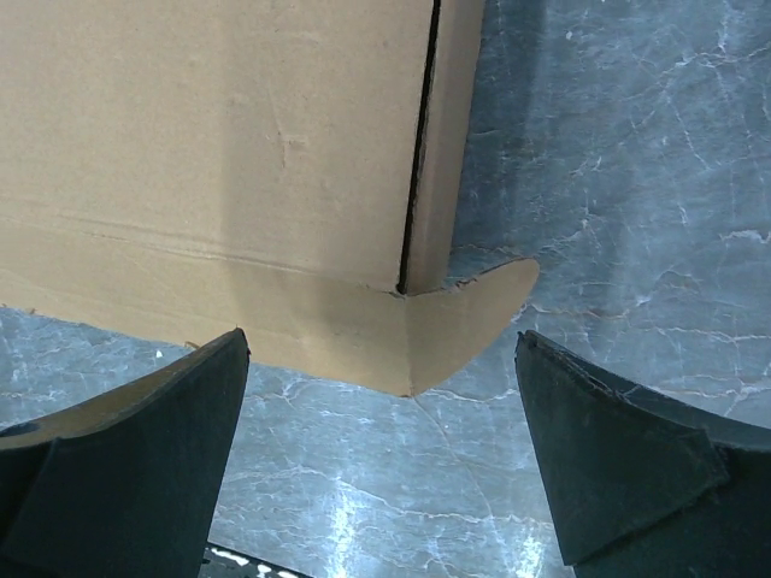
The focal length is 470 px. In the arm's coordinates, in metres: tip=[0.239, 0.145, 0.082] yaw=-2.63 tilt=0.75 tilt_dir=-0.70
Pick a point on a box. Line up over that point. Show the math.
Box: pixel (216, 146)
Spot straight below the gripper: (388, 335)
Error right in the picture ≈ -0.058 m
Error up in the picture ≈ 0.062 m
Picture right, in the arm's axes = (cos(yaw), sin(yaw)) = (cos(-2.63), sin(-2.63)) = (-0.872, -0.490)
Picture up, in the arm's axes = (-sin(yaw), cos(yaw)) = (0.490, -0.872)
Move = error right × picture right + error up × picture up = -0.058 × (-0.872, -0.490) + 0.062 × (0.490, -0.872) = (0.081, -0.026) m
New position = tip + move = (0.239, 0.145) + (0.081, -0.026) = (0.320, 0.119) m
Length of the move = √(0.081² + (-0.026)²) = 0.085 m
Lined up already (within 0.02 m)? 0.085 ≥ 0.02, so no
